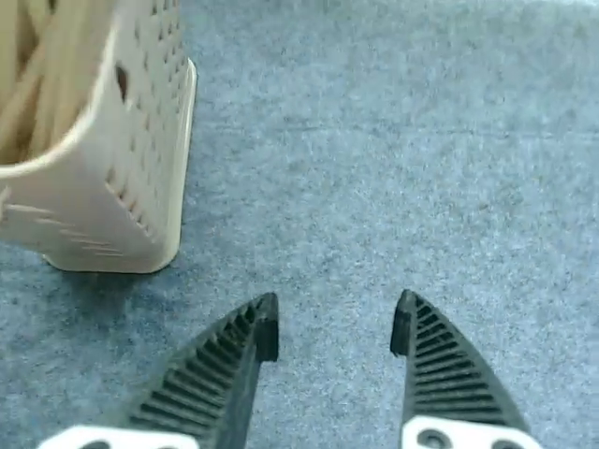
A string stretched from point (422, 280) to point (445, 33) would measure 7 inches.
In the real scene, point (323, 312) and point (336, 116) are separated by 5 inches, point to point.
Between point (445, 33) and point (422, 280), the one more in the foreground is point (422, 280).
Point (197, 327) appears at a camera distance of 9 inches.
The estimated depth of point (323, 312) from the camera is 10 inches.
Measured from the camera, point (336, 116) is 11 inches away.
Point (293, 320) is at a depth of 10 inches.
